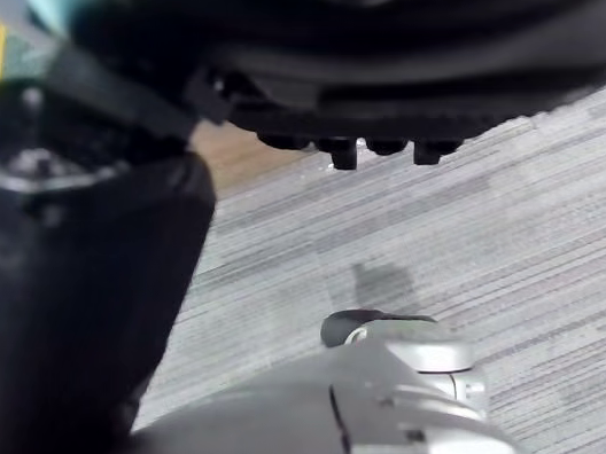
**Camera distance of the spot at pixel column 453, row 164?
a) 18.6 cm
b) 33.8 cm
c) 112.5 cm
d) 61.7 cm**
d

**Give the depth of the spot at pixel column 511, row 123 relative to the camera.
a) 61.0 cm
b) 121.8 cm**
a

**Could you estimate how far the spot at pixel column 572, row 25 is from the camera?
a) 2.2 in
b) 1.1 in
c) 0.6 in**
a

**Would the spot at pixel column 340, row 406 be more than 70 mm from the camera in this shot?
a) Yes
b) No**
a

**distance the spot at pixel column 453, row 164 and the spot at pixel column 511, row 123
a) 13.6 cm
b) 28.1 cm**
a

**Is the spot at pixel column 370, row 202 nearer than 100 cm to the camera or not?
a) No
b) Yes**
b

